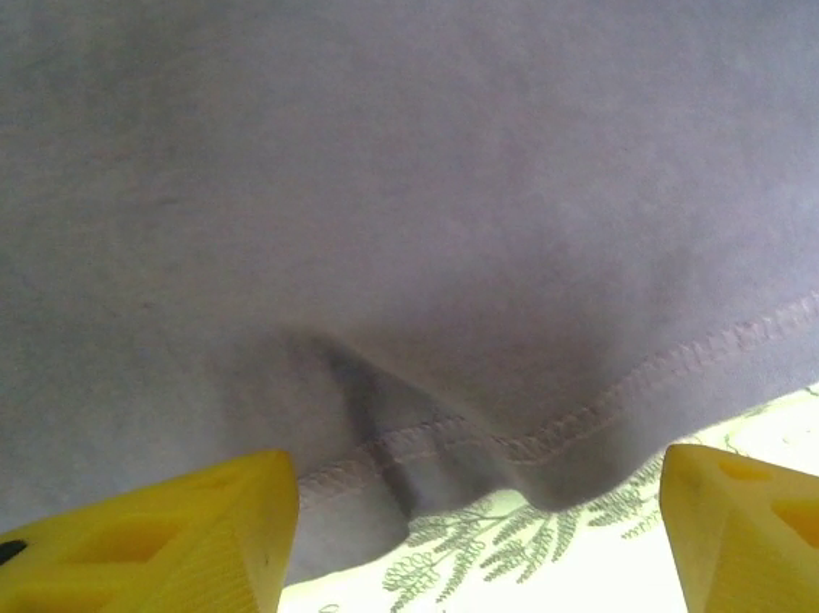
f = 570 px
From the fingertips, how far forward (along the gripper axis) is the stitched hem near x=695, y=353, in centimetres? 3.1
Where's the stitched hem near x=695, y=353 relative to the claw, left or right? right
